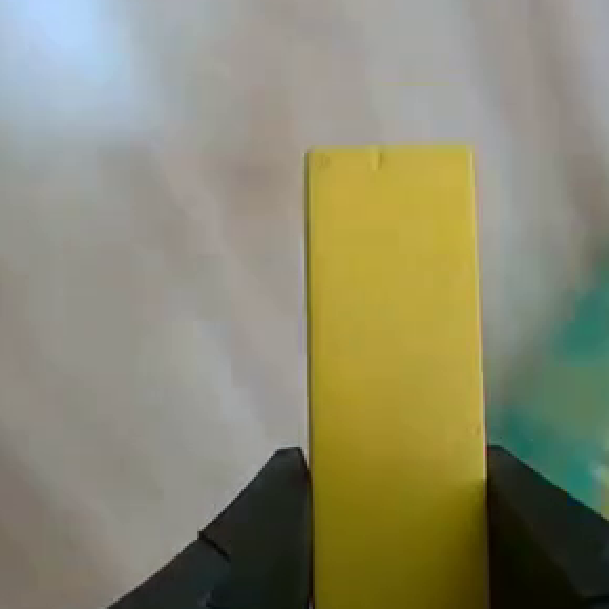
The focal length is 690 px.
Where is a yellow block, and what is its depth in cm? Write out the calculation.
Pixel: (397, 408)
Opposite edges: (310, 412), (482, 408)
Span in pixels = √((482 - 310)² + (412 - 408)²) = 172 px
True span ≈ 2.4 cm
Distance = focal length · true span / span in pixels = 690 · 2.4 / 172 = 9.6 cm
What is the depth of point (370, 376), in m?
0.095
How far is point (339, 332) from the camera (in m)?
0.096
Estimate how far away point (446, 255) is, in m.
0.097
